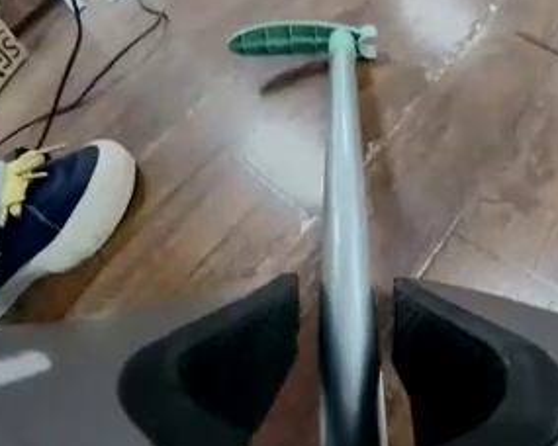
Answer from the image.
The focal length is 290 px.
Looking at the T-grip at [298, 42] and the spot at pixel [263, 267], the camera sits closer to the spot at pixel [263, 267].
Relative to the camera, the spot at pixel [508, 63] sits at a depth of 143 mm.
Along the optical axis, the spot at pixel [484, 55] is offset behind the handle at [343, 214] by 32 mm.
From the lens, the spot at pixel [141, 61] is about 361 mm away.
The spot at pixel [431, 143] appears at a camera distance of 151 mm.
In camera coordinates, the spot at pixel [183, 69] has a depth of 302 mm.
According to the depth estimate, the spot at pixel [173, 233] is 206 mm from the camera.
